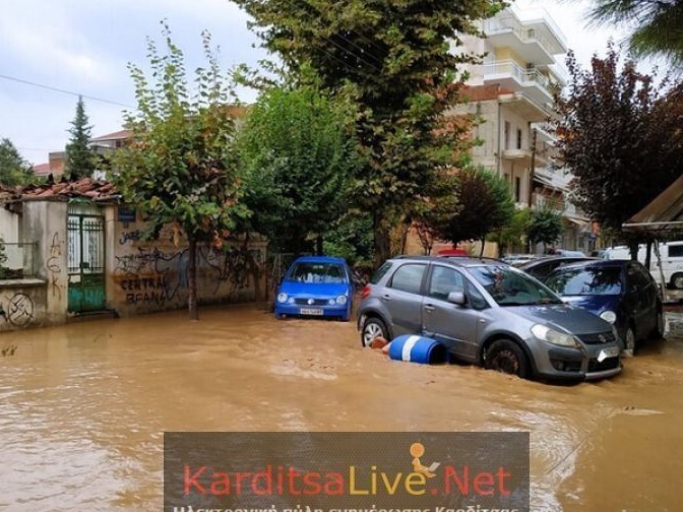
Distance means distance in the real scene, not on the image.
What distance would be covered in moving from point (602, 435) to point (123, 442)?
14.4ft

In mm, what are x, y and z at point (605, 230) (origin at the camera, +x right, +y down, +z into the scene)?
(7570, -742, 17885)

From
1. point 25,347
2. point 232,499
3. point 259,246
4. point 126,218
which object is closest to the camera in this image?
point 232,499

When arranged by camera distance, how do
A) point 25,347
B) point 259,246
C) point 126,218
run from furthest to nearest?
point 259,246 → point 126,218 → point 25,347

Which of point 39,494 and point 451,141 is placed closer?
point 39,494

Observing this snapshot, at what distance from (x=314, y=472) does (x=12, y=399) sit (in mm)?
4308

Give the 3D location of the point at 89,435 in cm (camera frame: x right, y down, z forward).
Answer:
(-233, 166, 576)

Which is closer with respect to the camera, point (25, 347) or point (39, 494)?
point (39, 494)

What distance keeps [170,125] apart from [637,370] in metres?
9.68

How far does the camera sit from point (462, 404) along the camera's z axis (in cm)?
665

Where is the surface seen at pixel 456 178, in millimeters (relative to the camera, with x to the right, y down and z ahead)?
(3240, -2180, 17566)

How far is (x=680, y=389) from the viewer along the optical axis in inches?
306

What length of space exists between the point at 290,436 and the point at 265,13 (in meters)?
14.1

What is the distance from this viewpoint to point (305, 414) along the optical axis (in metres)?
6.33

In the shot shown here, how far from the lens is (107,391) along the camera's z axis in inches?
296

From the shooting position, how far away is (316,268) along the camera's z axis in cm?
1467

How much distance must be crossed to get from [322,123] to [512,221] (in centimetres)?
1716

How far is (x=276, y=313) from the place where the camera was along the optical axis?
1413 cm

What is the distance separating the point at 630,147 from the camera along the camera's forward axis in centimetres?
1469

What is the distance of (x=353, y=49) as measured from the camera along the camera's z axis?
16.6 metres

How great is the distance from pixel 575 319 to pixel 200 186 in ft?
26.9

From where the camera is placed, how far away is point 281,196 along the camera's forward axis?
14.7m
